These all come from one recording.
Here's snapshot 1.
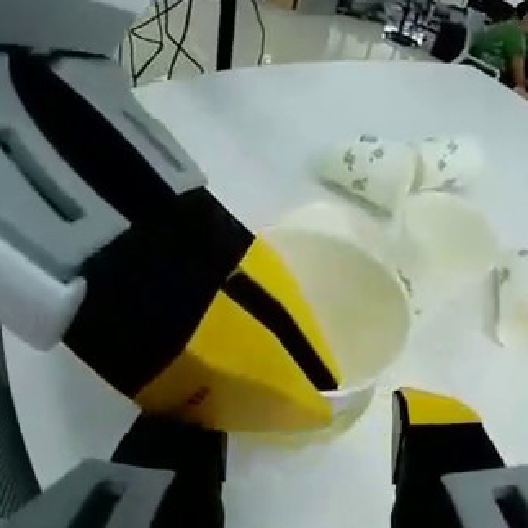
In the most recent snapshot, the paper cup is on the right.
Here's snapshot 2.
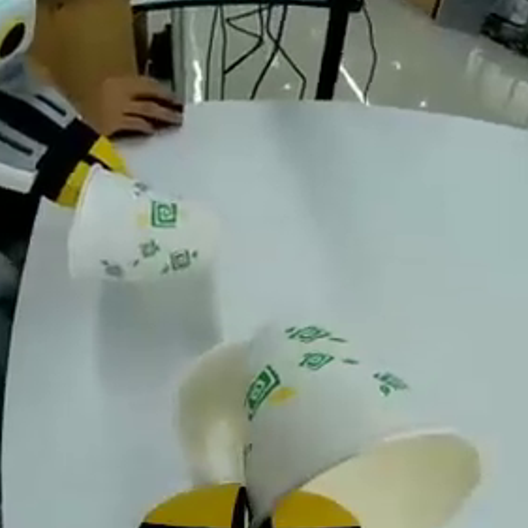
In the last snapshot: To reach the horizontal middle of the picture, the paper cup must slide right.
